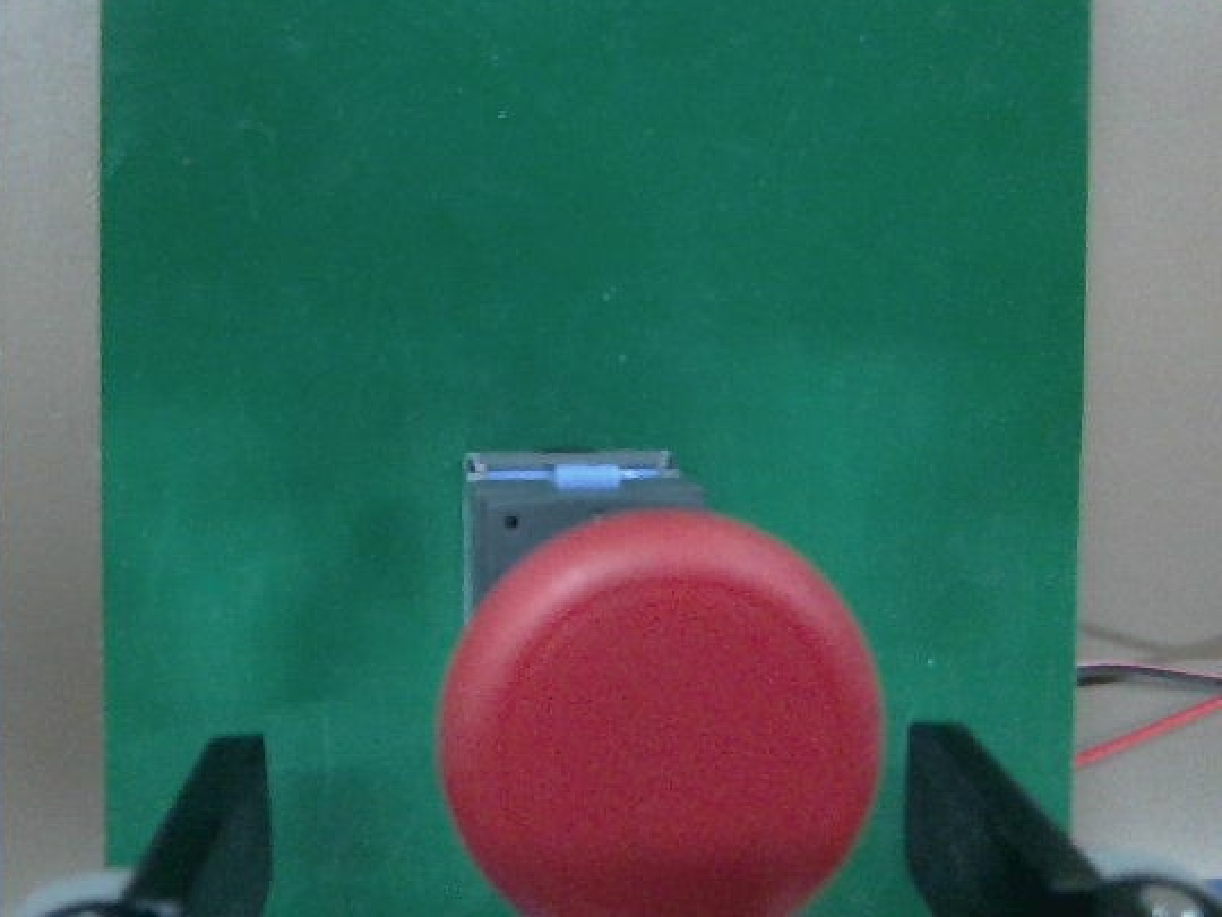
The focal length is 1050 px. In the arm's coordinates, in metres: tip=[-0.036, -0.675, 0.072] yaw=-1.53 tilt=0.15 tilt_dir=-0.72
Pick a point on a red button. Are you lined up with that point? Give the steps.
Red button: at (661, 736)
Where the gripper would land: (581, 755)
Gap right in the picture ≈ 0.001 m
Gap up in the picture ≈ 0.019 m
Picture right, in the arm's axes = (cos(yaw), sin(yaw)) = (cos(-1.53), sin(-1.53)) = (0.041, -0.999)
Picture up, in the arm's axes = (-sin(yaw), cos(yaw)) = (0.999, 0.041)
Move = gap right × picture right + gap up × picture up = 0.001 × (0.041, -0.999) + 0.019 × (0.999, 0.041) = (0.019, 0.000) m
New position = tip + move = (-0.036, -0.675) + (0.019, 0.000) = (-0.017, -0.675) m
Distance to move = √(0.019² + 0.000²) = 0.019 m
Lined up (within 0.02 m)? 0.019 < 0.02, so yes
